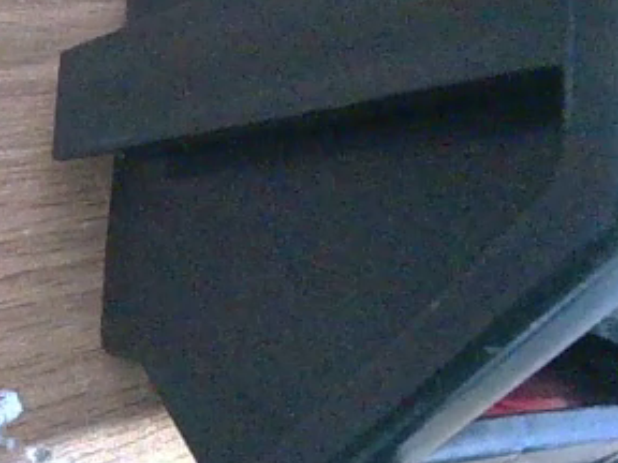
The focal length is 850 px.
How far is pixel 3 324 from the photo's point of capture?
0.337 feet

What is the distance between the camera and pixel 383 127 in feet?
0.251

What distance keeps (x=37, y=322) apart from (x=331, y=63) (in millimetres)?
55

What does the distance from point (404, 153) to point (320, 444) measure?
0.026 metres

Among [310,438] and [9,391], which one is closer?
[310,438]

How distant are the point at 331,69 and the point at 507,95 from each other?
1.7 centimetres

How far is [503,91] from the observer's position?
0.065 m

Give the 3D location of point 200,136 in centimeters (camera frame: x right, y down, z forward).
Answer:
(-1.2, -1.0, 8.9)

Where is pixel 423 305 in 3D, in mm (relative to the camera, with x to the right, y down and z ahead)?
(9, 6, 70)

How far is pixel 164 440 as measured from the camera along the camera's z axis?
4.70 inches

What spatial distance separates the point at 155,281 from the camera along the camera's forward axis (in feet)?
0.336

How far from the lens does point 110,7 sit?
11.5cm

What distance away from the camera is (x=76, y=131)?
105mm

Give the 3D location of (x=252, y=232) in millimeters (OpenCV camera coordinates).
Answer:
(-6, 0, 89)

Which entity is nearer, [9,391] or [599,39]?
[599,39]

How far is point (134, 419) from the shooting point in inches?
4.57

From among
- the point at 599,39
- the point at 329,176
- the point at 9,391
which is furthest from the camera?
the point at 9,391

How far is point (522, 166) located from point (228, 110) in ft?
0.105

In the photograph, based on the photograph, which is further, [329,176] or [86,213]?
[86,213]

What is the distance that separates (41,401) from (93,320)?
1.3cm

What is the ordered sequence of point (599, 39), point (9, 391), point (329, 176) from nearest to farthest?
point (599, 39) < point (329, 176) < point (9, 391)

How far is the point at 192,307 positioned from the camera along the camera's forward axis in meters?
0.096
